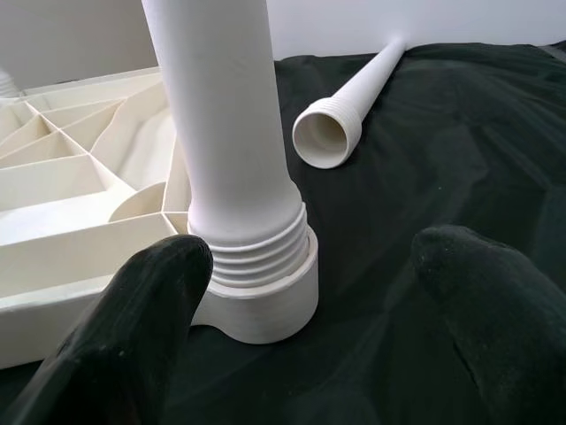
> Estimate the distance that separates pixel (168, 227) and pixel (126, 267). Report lengths in centimeters.
9.8
> Estimate the distance that separates pixel (258, 117) and pixel (494, 332). Report lengths in centimeters.
8.6
> Estimate the distance that separates pixel (198, 243) and pixel (304, 394). Report lengths in centimeters.
8.3
